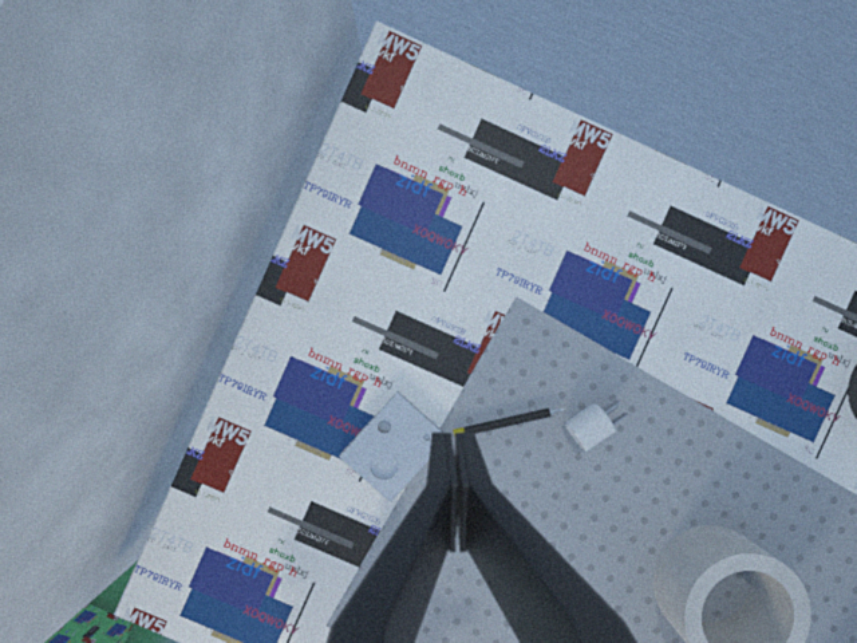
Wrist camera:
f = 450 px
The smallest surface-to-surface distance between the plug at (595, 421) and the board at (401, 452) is 10.3cm.
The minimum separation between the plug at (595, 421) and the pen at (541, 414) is 0.9cm.
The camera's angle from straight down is 2°.
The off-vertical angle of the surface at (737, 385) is 90°.
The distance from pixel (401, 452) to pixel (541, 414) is 12.8cm.
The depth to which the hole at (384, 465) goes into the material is 0.3cm.
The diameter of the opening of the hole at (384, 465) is 2.5cm.
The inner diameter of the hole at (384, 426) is 1.2cm.
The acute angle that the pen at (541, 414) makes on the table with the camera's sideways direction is 12°.
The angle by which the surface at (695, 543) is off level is 90°.
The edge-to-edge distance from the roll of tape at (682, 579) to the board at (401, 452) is 22.2cm.
